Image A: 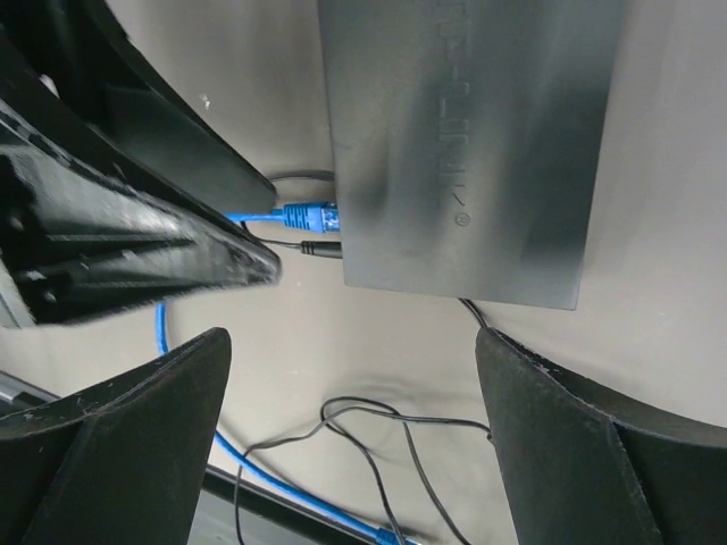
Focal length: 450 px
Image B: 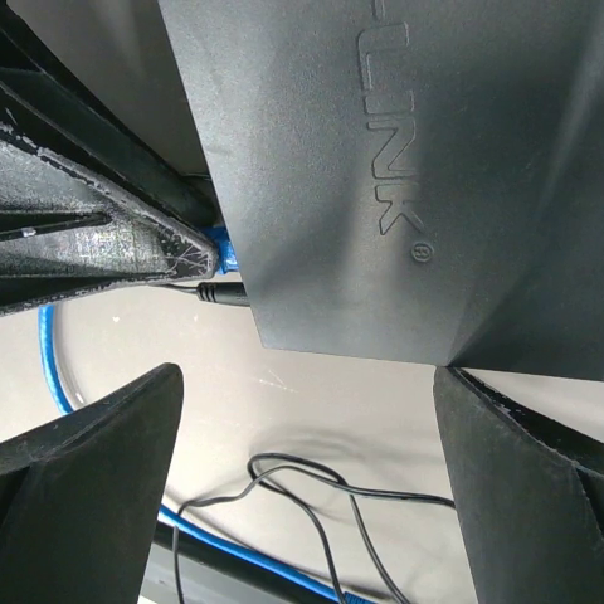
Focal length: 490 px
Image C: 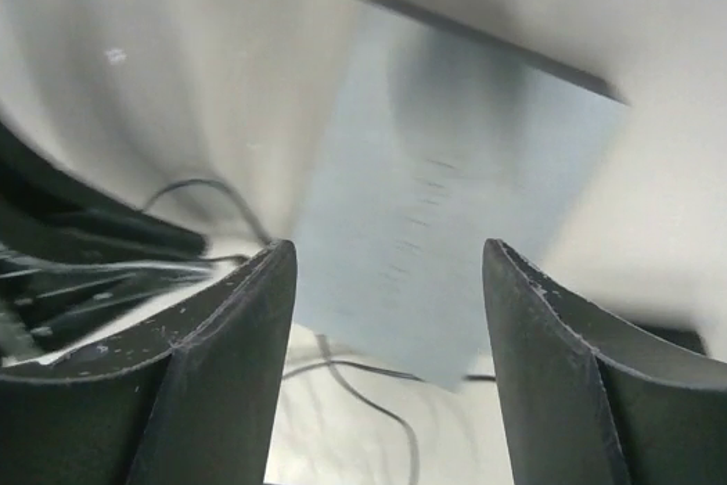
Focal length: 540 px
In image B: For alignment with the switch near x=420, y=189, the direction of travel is right.
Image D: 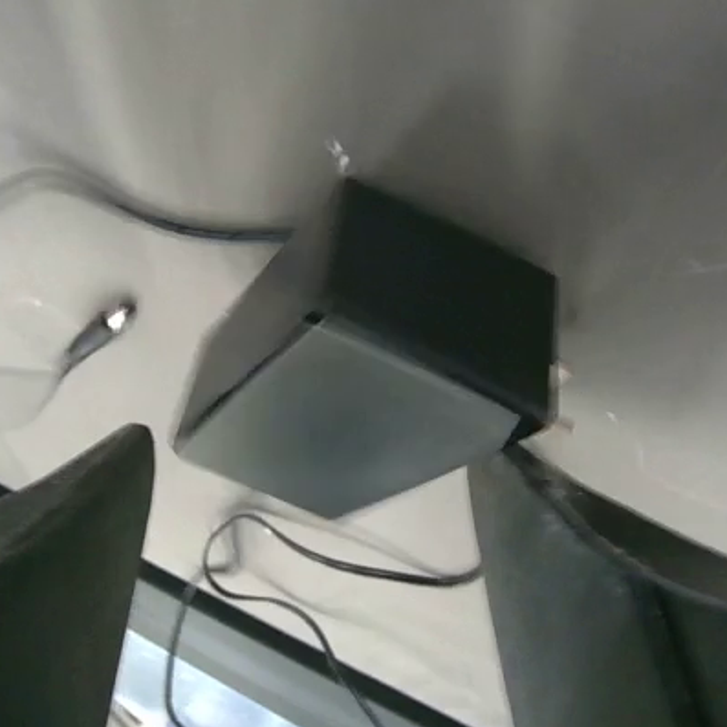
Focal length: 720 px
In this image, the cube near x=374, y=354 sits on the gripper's right.
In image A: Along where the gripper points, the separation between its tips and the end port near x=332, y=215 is 3 inches.
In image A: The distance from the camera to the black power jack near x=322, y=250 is 8 inches.
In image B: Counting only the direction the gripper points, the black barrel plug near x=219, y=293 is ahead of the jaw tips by 1 inch.
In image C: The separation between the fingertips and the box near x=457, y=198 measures 3 inches.
